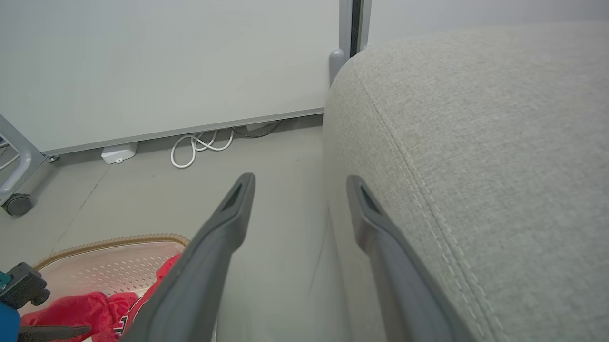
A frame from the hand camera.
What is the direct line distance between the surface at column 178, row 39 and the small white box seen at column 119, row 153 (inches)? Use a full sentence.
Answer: Taking depth into account, the surface at column 178, row 39 and the small white box seen at column 119, row 153 are 17.1in apart.
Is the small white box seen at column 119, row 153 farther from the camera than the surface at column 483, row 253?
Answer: yes
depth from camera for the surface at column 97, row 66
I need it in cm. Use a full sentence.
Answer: The z-distance from the camera to the surface at column 97, row 66 is 53.2cm.
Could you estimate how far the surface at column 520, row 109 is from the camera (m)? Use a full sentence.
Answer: The distance between the lens and the surface at column 520, row 109 is 0.153m.
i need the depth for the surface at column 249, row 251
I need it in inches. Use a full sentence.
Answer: The camera sees the surface at column 249, row 251 at a depth of 19.0in.
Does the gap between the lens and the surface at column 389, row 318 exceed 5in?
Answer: no
